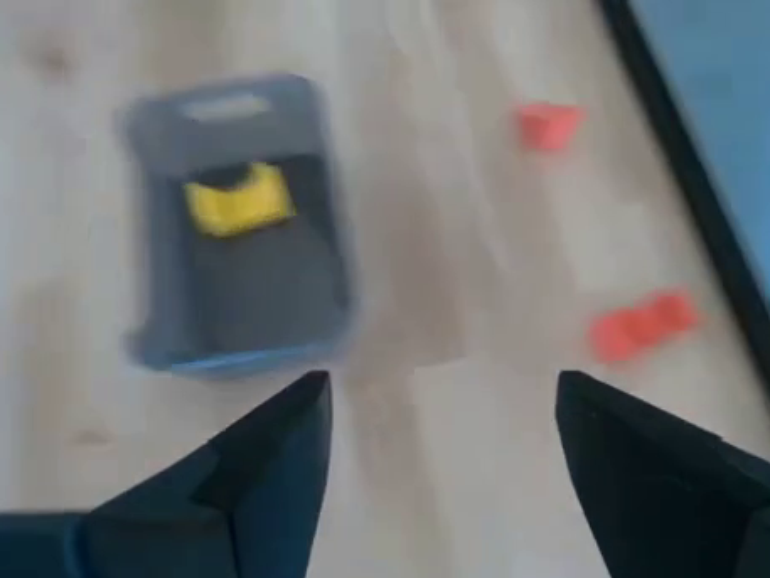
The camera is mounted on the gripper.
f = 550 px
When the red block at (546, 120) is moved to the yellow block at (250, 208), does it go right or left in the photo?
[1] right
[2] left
[2]
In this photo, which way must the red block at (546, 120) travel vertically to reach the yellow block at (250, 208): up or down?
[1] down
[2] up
[1]
